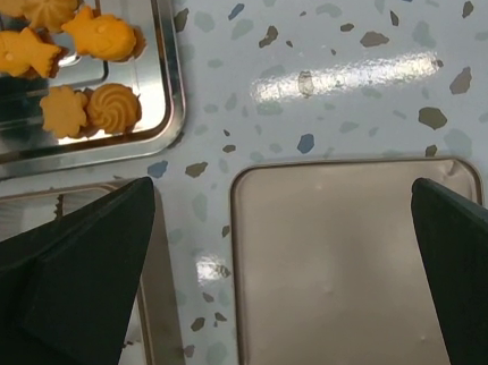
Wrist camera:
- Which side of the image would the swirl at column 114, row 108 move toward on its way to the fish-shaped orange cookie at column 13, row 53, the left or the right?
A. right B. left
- B
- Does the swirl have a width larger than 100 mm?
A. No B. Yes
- A
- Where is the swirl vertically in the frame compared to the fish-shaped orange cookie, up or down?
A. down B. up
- A
